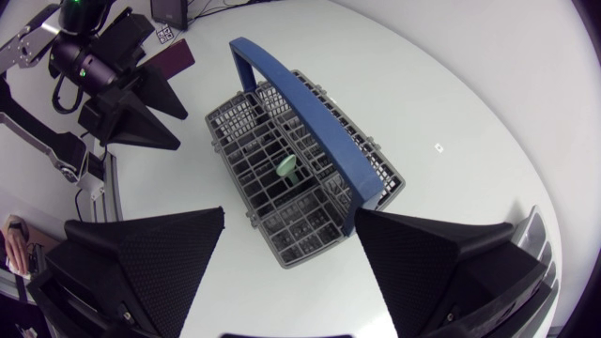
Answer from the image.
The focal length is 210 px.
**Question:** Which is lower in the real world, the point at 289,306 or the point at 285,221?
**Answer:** the point at 289,306

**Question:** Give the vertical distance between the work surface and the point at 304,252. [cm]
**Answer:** approx. 12.0 centimetres

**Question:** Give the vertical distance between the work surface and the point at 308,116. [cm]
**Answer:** approx. 21.7 centimetres

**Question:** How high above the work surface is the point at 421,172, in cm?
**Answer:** approx. 0.0 centimetres

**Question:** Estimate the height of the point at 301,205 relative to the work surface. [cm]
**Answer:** approx. 11.8 centimetres

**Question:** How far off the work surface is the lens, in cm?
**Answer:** approx. 31.7 centimetres

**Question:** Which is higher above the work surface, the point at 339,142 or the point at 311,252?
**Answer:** the point at 339,142

